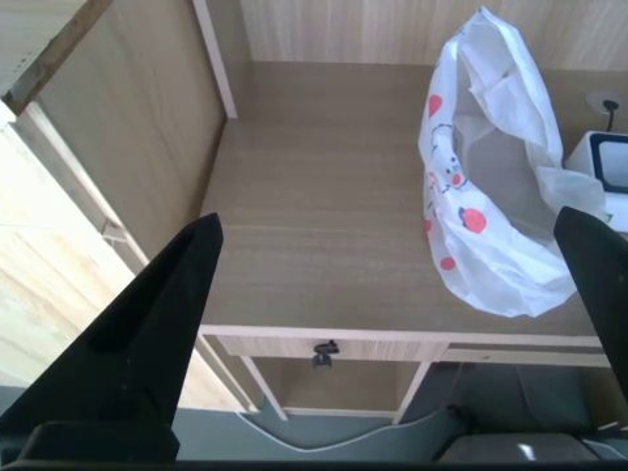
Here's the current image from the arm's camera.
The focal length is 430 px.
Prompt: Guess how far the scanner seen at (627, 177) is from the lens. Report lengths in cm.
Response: 49.1

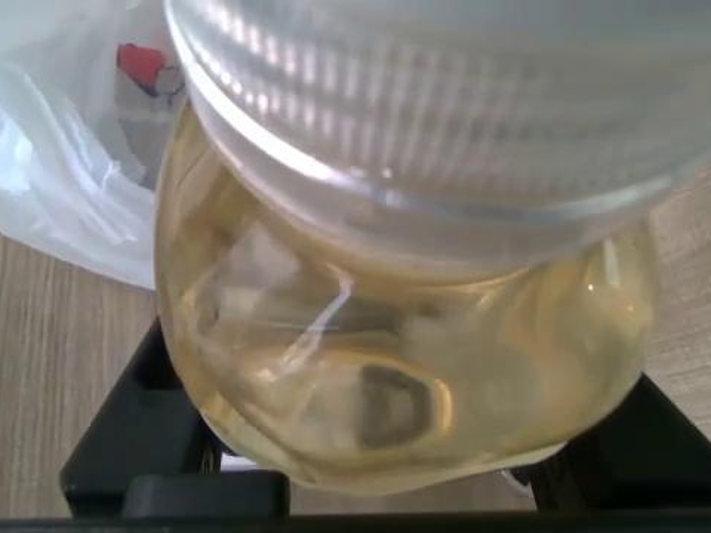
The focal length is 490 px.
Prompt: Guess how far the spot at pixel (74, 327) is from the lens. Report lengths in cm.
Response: 22.7

